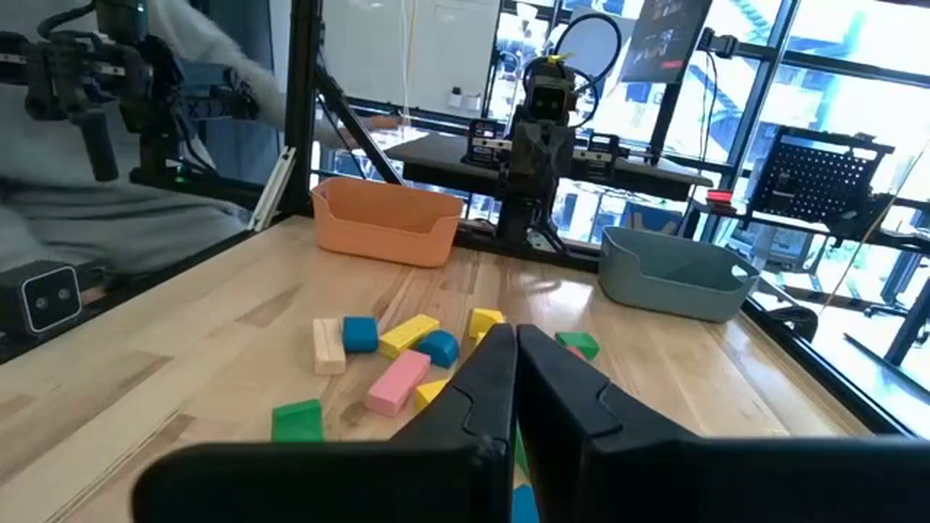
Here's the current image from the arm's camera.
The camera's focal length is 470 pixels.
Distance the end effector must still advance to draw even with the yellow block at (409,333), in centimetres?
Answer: ~30 centimetres
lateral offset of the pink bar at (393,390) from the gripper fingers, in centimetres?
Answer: 7 centimetres to the left
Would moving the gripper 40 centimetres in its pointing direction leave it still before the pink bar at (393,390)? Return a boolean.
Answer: False
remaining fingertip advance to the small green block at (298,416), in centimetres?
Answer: ~15 centimetres
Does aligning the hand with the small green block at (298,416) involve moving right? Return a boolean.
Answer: False
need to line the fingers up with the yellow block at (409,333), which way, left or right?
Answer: Left
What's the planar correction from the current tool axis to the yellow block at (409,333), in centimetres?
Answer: 7 centimetres to the left / 16 centimetres down
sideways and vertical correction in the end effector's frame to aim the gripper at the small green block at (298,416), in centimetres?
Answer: 12 centimetres to the left / 14 centimetres down
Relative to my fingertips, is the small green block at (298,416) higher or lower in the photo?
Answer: Lower
